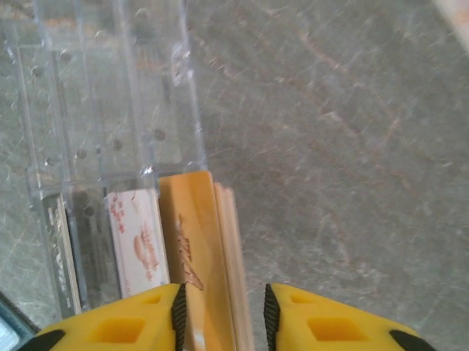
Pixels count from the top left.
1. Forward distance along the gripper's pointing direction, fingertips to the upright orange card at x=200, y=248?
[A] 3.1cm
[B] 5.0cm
A
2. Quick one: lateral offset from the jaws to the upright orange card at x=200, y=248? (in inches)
left: 0.4in
